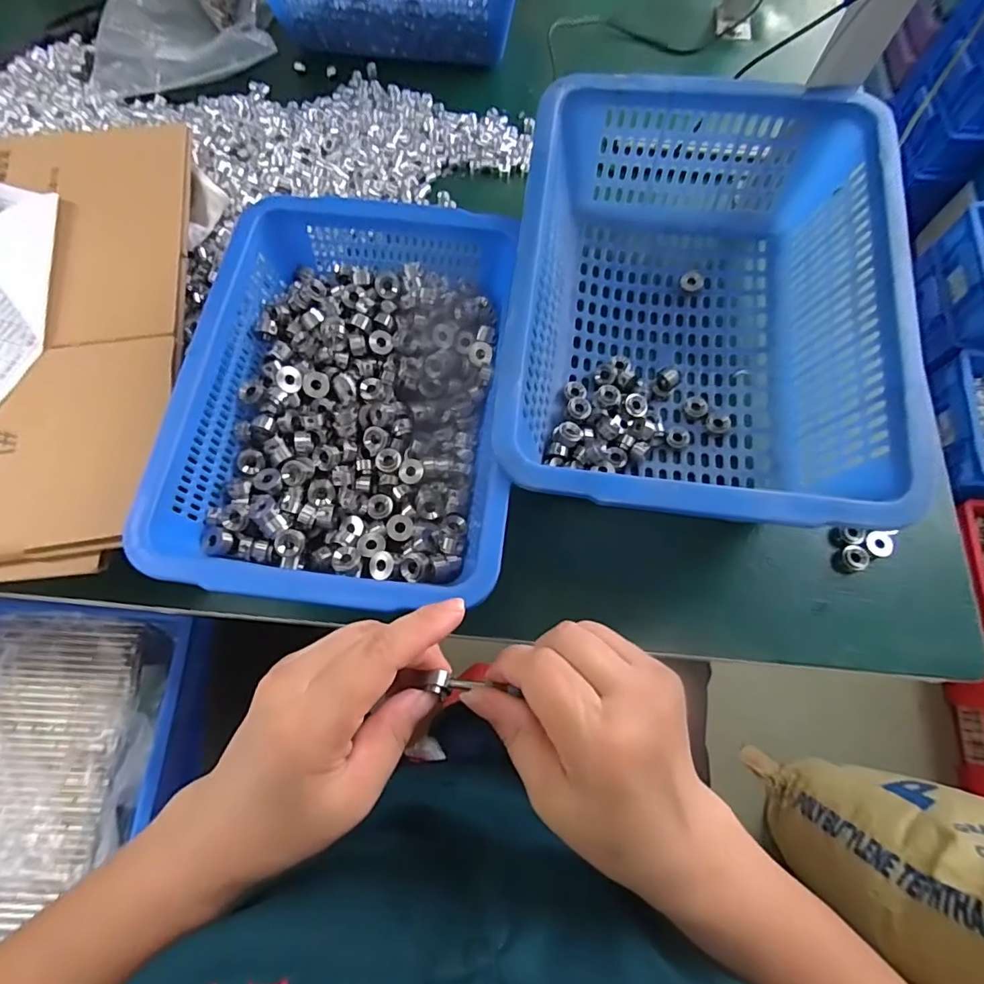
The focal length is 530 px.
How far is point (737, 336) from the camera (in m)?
0.361
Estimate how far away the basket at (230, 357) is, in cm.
40.8
